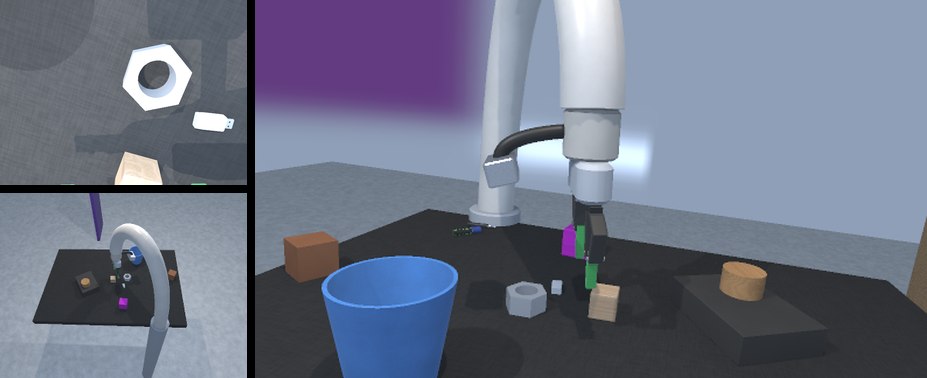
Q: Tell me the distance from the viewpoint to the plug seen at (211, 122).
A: approx. 0.142 meters
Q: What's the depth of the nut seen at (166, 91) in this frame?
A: approx. 0.129 meters
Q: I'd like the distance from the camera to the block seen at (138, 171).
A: approx. 0.140 meters
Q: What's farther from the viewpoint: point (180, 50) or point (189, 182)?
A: point (189, 182)
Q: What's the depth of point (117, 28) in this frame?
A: approx. 0.132 meters
